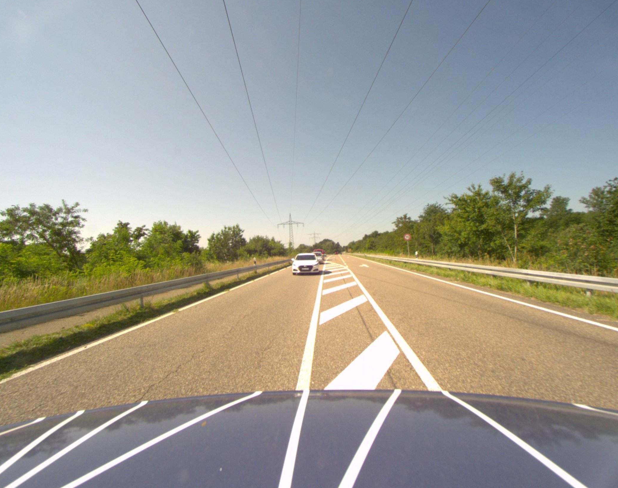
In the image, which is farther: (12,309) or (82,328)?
(12,309)

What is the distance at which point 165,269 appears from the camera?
620 inches

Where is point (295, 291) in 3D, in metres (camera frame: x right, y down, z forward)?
(-0.59, 2.03, 11.31)

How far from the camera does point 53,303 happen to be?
26.2 feet

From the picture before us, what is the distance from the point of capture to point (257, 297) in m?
9.97

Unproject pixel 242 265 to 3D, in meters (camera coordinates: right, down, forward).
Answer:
(-6.38, 2.09, 25.92)

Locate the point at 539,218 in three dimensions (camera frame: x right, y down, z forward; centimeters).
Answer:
(1469, -157, 1739)

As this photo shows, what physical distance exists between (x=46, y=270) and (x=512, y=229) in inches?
1003

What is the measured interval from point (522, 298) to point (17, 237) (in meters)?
27.4

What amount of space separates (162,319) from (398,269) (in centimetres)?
1805

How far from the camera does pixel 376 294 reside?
986 centimetres

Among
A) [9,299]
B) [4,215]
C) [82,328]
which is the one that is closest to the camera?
[82,328]

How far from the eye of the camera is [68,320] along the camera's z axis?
5.03 meters

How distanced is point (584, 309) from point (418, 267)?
1215 cm

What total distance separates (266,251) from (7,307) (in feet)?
143

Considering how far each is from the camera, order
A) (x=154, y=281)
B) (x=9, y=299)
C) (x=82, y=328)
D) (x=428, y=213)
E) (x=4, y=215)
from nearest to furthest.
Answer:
(x=82, y=328), (x=9, y=299), (x=154, y=281), (x=4, y=215), (x=428, y=213)

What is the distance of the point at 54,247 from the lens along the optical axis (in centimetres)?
1840

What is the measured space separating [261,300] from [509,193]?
17.8 meters

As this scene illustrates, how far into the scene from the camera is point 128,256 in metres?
15.6

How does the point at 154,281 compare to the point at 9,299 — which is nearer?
the point at 9,299

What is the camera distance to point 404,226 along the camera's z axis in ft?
191

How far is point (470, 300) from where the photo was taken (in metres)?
8.26

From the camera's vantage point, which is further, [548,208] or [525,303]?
[548,208]
